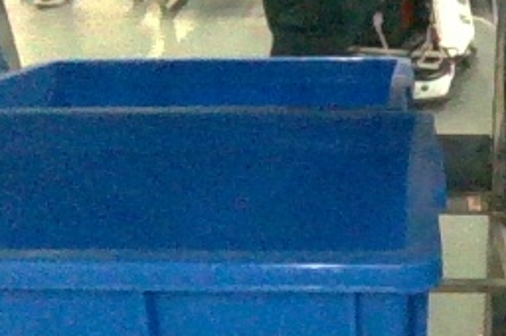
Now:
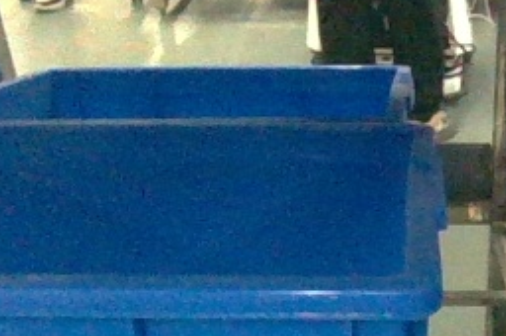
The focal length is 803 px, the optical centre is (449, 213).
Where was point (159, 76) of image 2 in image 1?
[162, 66]
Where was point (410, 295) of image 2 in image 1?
[411, 269]
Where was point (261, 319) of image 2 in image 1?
[265, 292]
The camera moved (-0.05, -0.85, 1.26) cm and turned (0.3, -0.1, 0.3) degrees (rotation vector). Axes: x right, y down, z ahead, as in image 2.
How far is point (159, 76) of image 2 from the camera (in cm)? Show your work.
In image 1: (162, 66)
Lens distortion: small
Corrected for the turn = (162, 66) rotated by (-0.3, 0.1, -0.3) degrees = (163, 72)
Disparity in x = 163 − 159 = 4 px, too small to triangulate
Depth by eye ≈ 96.7 cm
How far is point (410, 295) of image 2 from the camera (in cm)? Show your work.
In image 1: (411, 269)
Lens distortion: small
Corrected for the turn = (411, 269) rotated by (-0.3, 0.1, -0.3) degrees = (413, 273)
Disparity in y = 273 − 295 = -22 px
Pixels from centre = 273 − 213 = 60 px
Depth = (focal length × move down − pixels from centre × move ahead) ÷ disparity = (803 × (-0.85) − 60 × 1.26) ÷ (-22) = (-682.55 − 75.6) ÷ (-22) = -758.15 ÷ (-22) = 34.5 cm
